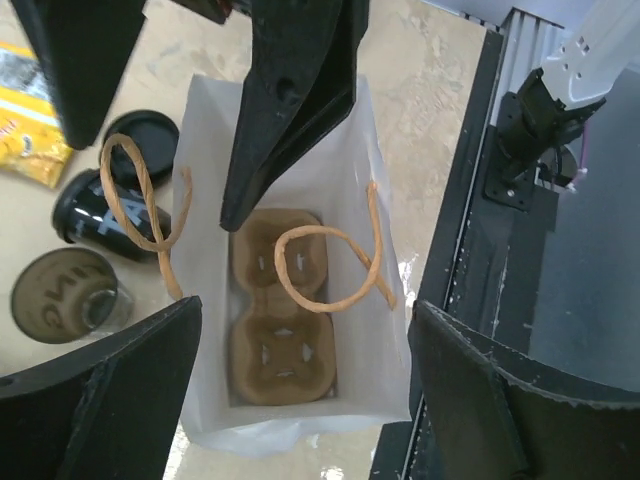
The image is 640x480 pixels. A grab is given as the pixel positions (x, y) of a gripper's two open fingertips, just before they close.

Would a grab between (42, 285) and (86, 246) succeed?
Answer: No

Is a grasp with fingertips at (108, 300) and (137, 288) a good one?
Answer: Yes

